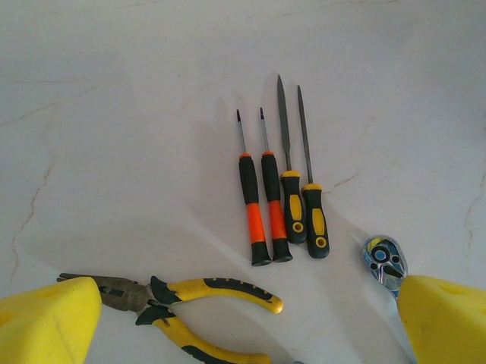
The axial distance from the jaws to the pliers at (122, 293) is 8.7 cm.
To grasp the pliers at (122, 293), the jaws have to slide left.
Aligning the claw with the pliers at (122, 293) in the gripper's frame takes 8.9 cm to the left and 9.3 cm down.
